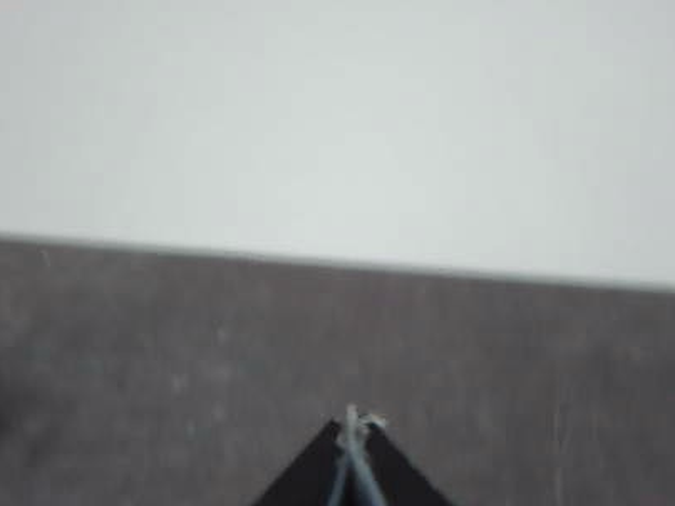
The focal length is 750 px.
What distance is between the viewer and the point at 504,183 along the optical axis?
2.463ft

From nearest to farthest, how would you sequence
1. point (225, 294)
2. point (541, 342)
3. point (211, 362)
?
point (211, 362) → point (541, 342) → point (225, 294)

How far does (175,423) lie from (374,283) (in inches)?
11.70

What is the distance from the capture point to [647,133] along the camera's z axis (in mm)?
720

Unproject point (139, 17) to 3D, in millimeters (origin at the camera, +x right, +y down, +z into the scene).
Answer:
(-181, -216, 715)

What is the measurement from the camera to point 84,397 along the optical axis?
0.527 meters

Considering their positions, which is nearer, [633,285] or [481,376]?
[481,376]

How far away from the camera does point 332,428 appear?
124 millimetres

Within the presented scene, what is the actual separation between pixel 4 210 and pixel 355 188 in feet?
1.206

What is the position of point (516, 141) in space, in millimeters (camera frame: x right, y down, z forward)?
(174, -108, 733)

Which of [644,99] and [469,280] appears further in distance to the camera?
[469,280]

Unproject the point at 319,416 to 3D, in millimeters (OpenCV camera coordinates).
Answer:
(-13, 114, 522)

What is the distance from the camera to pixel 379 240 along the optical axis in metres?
0.790

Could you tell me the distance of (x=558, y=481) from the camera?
0.470 metres

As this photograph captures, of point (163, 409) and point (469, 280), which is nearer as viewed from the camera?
point (163, 409)

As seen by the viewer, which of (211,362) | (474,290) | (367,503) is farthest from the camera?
(474,290)

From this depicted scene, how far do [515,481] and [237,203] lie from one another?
1.412 ft

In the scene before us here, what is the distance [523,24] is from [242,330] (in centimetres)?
37.3

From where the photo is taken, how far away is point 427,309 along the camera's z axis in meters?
0.701

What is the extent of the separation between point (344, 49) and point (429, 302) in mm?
250

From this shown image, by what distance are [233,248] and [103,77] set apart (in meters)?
0.209

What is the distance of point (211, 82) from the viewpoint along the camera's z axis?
73.5 centimetres

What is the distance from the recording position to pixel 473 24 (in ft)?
2.280
